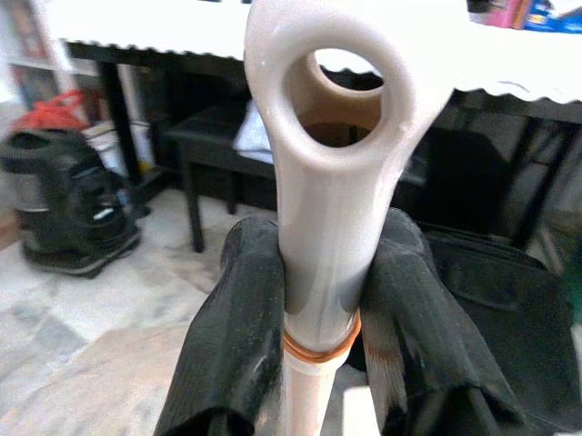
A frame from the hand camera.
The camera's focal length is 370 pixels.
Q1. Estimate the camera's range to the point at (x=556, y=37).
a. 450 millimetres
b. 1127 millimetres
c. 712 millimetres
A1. c. 712 millimetres

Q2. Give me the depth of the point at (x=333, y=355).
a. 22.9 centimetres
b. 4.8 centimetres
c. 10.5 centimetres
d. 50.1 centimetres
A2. c. 10.5 centimetres

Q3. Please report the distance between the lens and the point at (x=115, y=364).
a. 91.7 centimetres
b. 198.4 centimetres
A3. a. 91.7 centimetres

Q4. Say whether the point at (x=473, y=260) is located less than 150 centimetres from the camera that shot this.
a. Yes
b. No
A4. a. Yes

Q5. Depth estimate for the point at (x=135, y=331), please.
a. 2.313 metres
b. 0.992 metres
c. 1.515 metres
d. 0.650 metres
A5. b. 0.992 metres

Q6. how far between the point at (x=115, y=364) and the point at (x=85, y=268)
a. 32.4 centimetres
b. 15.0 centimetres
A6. a. 32.4 centimetres

